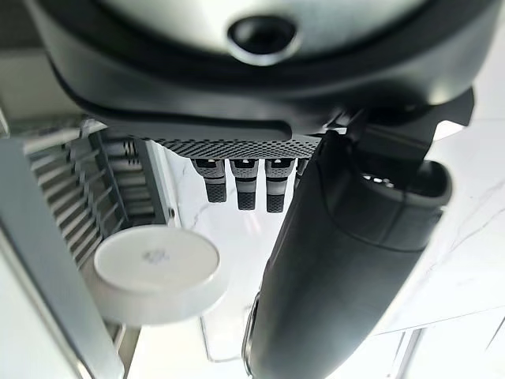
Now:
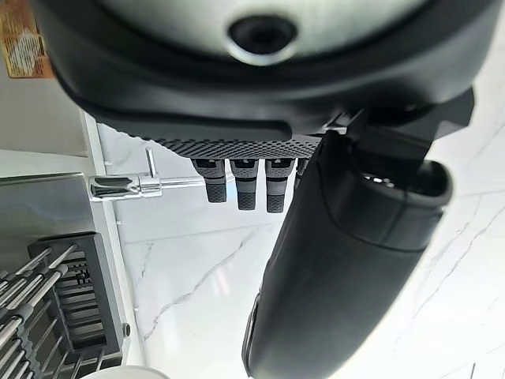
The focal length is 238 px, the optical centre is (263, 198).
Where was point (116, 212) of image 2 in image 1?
hidden
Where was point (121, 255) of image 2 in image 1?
[164, 153]
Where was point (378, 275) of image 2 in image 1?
on the gripper
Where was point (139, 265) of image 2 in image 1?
[180, 166]
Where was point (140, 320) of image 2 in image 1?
[183, 216]
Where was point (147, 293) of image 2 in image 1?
[187, 193]
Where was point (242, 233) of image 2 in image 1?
hidden
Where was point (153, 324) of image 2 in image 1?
[193, 222]
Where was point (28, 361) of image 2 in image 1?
[92, 217]
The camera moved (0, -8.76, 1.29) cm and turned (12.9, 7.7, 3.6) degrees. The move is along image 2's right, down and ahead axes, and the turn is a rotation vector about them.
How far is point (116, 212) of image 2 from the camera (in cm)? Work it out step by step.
Match in image 1: hidden, so can't triangulate
Depth by eye ~ 51.0 cm
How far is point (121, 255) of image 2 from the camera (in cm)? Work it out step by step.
Match in image 1: (164, 153)
Lens distortion: small
Without the rotation = (164, 153) rotated by (-12.9, -7.7, -3.6) degrees = (125, 214)
Shift in y = 214 - 255 = -41 px
Pixels from centre = 214 - 198 = 16 px
Depth = (focal length * move down - pixels from centre * move ahead) / shift = (238 * (-8.76) - 16 * 1.29) / (-41) = (-2084.88 - 20.64) / (-41) = -2105.52 / (-41) = 51.4 cm
